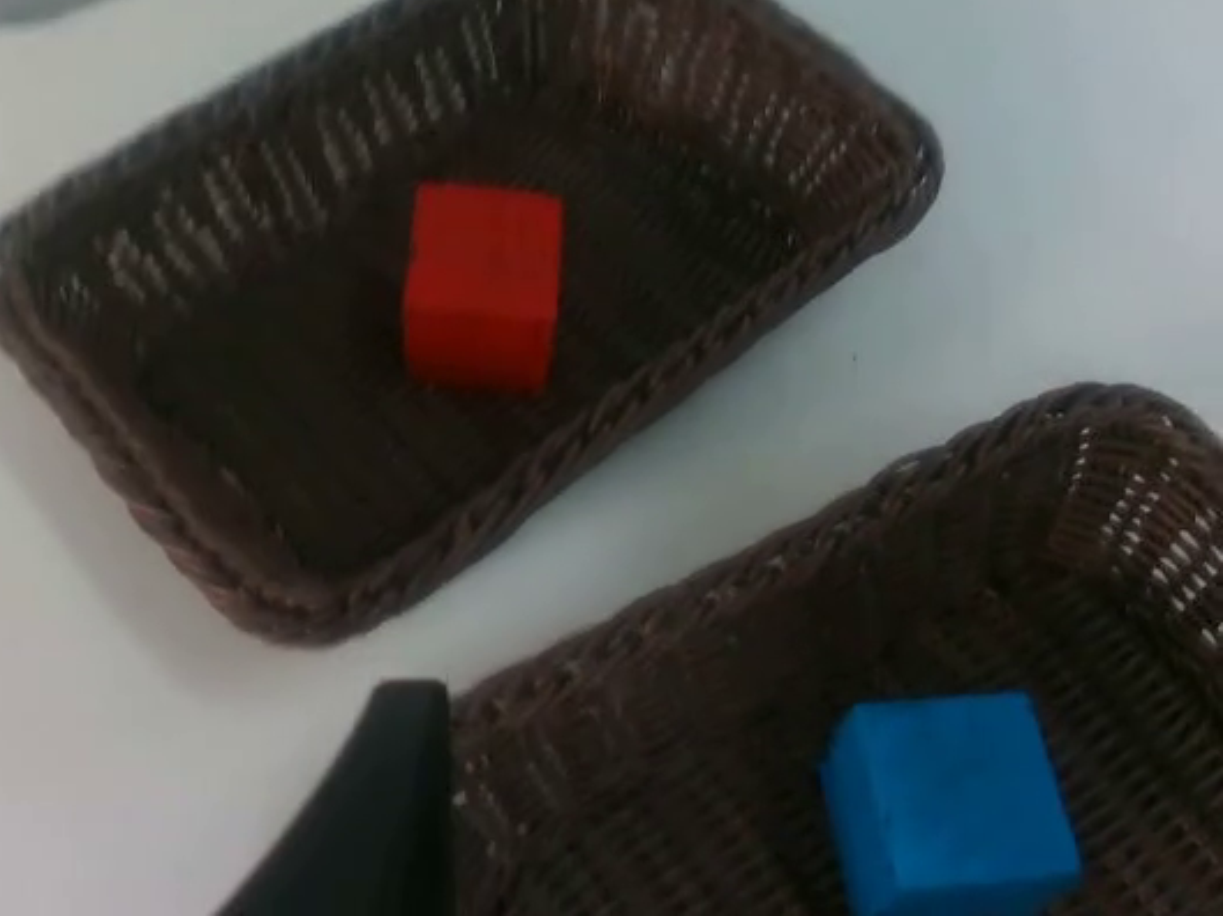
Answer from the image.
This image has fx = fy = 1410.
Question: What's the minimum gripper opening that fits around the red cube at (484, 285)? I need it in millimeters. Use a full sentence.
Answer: In reality, the red cube at (484, 285) is 49 mm wide.

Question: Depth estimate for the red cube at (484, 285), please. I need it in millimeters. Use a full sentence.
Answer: The distance from the camera to the red cube at (484, 285) is 455 mm.

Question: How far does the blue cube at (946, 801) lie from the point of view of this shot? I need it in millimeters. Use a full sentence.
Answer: Seen from the camera, the blue cube at (946, 801) lies at a depth of 374 mm.

